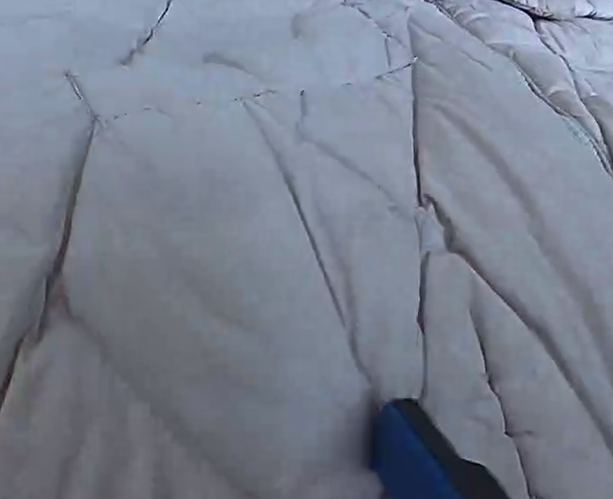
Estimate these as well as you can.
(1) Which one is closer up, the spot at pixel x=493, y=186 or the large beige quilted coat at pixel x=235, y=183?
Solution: The large beige quilted coat at pixel x=235, y=183
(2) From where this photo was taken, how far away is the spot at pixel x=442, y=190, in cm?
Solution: 14.8 cm
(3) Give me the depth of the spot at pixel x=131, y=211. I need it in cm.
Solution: 11.5 cm
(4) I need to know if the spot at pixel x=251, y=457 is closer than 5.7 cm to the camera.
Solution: No
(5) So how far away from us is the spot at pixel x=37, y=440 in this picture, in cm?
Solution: 8.6 cm
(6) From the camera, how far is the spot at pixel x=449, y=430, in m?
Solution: 0.112 m
